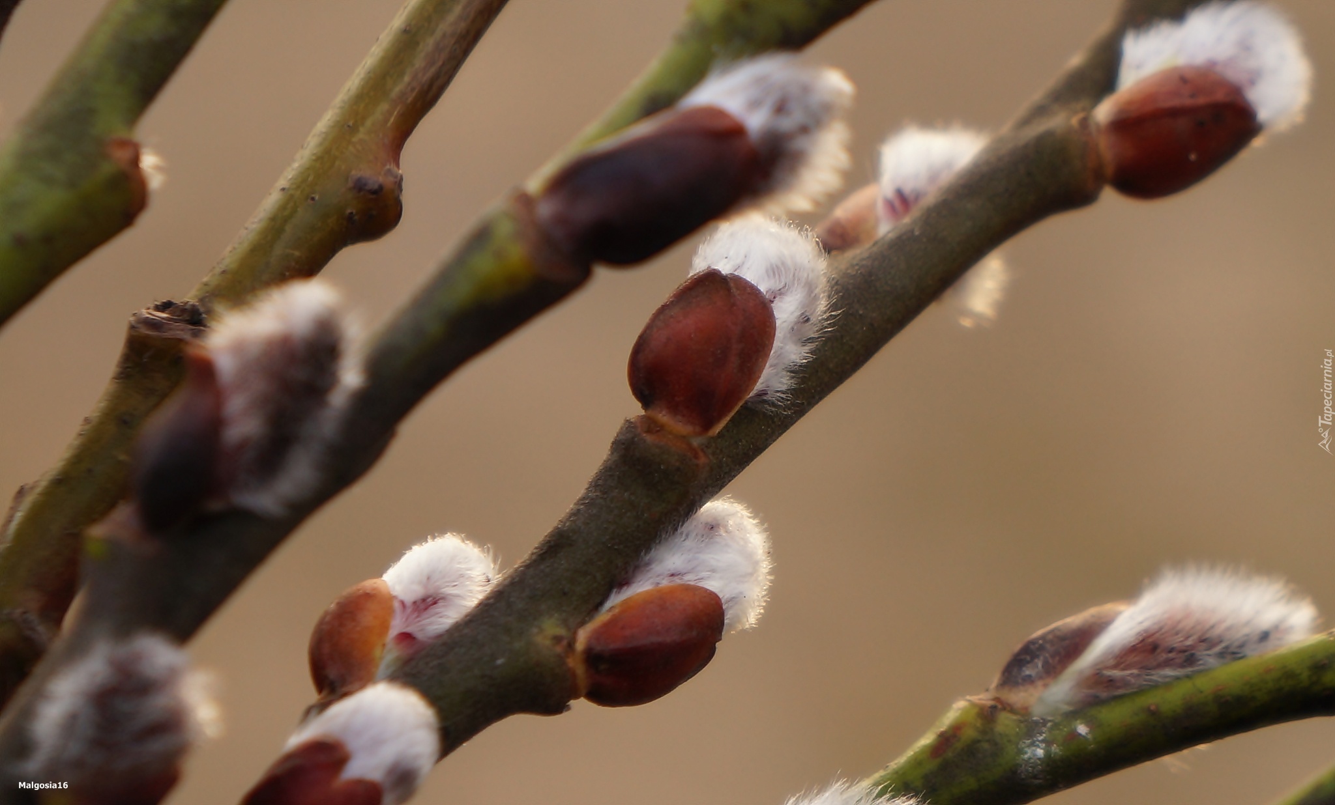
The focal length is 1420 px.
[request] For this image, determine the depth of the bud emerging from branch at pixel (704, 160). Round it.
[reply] 0.05 metres
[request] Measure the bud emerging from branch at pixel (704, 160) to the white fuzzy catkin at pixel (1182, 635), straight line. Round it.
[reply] 0.03 metres
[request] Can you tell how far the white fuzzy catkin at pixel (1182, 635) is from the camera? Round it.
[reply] 0.06 metres
